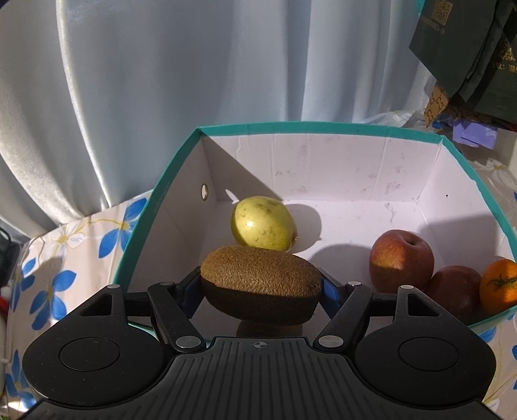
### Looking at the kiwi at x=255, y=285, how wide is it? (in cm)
3.9

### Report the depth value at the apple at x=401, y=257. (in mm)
174

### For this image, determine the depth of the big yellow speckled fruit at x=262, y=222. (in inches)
8.5

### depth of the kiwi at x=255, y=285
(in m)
0.111

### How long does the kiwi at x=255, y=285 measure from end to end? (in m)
0.060

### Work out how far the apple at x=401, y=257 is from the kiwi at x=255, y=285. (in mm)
136

